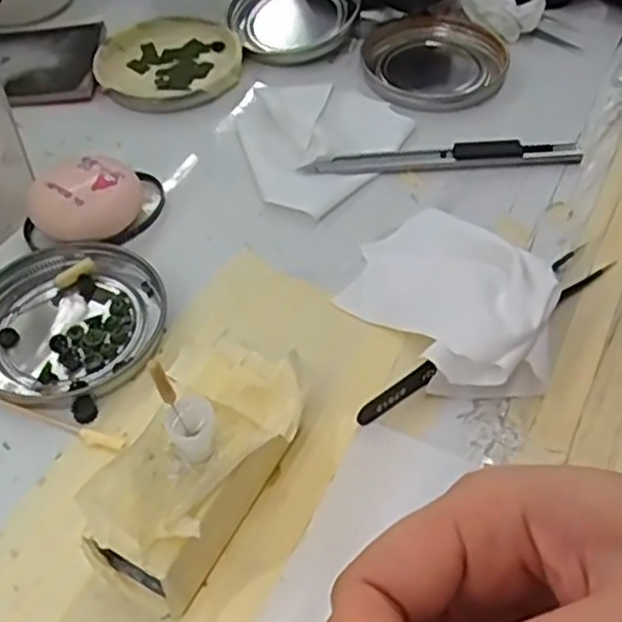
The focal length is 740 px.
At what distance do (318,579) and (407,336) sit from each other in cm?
9.9

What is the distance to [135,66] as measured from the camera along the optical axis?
16.67 inches

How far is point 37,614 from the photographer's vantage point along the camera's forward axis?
0.751ft

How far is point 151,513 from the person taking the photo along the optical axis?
0.703 feet

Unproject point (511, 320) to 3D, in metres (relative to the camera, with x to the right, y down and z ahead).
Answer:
(0.074, 0.003, 0.272)

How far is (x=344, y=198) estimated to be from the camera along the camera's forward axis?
345 mm

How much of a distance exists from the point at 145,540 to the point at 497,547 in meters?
0.098

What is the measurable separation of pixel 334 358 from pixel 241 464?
77 mm

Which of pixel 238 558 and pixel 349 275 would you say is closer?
pixel 238 558

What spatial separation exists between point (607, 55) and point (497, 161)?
11.9cm

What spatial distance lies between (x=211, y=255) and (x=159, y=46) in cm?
17.5

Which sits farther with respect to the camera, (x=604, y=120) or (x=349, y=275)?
(x=604, y=120)

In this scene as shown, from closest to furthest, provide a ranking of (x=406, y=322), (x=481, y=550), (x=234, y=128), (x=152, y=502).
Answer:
(x=481, y=550)
(x=152, y=502)
(x=406, y=322)
(x=234, y=128)

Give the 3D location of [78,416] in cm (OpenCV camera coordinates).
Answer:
(-8.6, 3.9, 27.1)

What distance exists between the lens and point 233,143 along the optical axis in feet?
1.200

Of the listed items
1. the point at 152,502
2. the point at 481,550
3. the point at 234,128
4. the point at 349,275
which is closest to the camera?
the point at 481,550

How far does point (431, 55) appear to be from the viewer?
1.403 feet

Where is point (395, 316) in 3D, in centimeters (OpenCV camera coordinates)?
(3.3, 0.2, 29.2)

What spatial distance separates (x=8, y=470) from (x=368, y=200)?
0.192 meters

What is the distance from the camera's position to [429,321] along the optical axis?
0.282 m

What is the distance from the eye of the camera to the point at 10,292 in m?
0.315

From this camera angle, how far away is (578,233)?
32.0cm

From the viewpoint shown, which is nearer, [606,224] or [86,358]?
[86,358]
